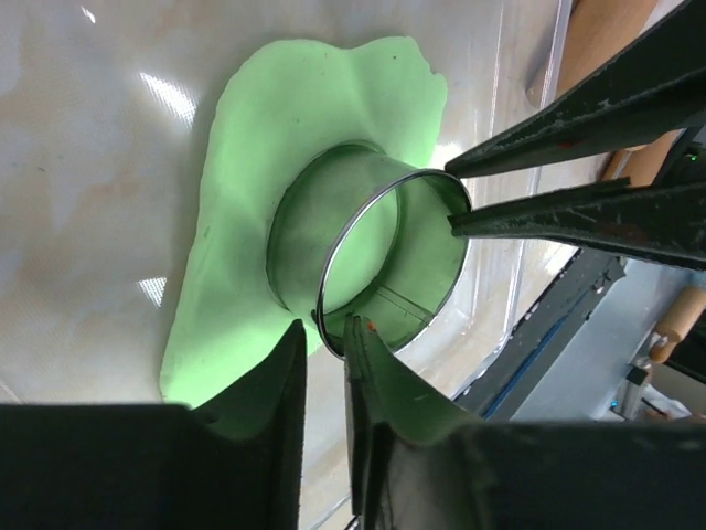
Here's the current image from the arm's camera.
**Question:** Tell me: the spot at pixel column 359, row 321 or the spot at pixel column 677, row 320, which is nearer the camera? Reply in plain English.
**Answer:** the spot at pixel column 359, row 321

**Question:** Tell me: the spot at pixel column 622, row 29 or the spot at pixel column 606, row 117, which is nearer the camera? Reply in plain English.
**Answer:** the spot at pixel column 606, row 117

**Question:** Tell me: the spot at pixel column 563, row 281 or the spot at pixel column 534, row 93, which is nearer the camera? Reply in plain English.
**Answer:** the spot at pixel column 534, row 93

